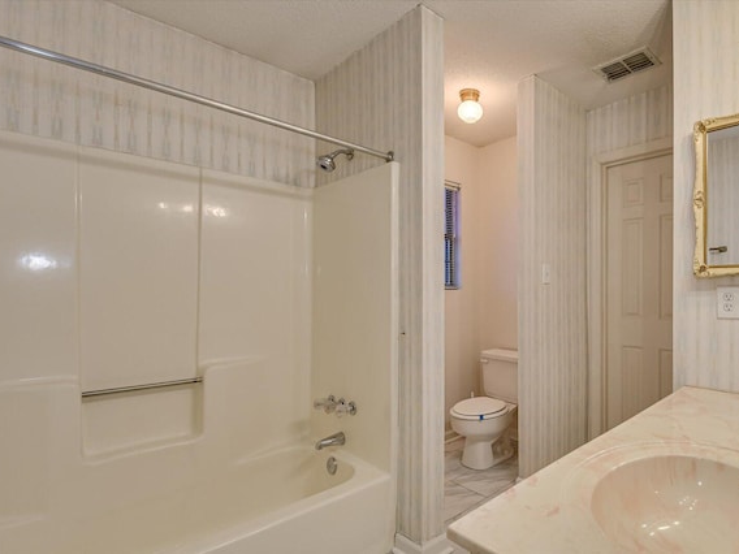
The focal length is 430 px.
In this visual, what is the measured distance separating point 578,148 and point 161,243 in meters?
2.56

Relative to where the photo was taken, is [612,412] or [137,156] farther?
[612,412]

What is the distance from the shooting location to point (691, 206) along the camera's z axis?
157 cm

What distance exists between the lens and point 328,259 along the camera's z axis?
2.31 m

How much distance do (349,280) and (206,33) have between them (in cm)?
137

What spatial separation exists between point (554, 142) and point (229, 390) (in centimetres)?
234

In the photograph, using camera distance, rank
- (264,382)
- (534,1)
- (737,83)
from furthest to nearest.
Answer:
(264,382) → (534,1) → (737,83)

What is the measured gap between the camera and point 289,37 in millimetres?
2091

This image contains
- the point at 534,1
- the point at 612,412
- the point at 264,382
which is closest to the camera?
the point at 534,1

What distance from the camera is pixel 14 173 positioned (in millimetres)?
1624

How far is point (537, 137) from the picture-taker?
2.51 metres

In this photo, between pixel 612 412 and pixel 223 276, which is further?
pixel 612 412

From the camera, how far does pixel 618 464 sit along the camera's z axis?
0.88 meters

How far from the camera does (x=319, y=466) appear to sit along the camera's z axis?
2.16m

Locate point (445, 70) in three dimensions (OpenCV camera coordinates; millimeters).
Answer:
(435, -1172, 2430)

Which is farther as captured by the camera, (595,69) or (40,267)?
(595,69)

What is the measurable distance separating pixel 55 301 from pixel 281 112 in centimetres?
144

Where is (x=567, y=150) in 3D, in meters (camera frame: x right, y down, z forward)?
(1.27, -0.81, 2.71)

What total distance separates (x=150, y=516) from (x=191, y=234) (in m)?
1.21

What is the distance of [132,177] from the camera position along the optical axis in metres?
1.89

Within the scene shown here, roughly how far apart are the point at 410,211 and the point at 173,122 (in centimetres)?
119

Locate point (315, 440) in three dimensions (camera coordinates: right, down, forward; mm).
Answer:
(-289, 880, 2326)

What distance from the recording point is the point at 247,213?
2208mm
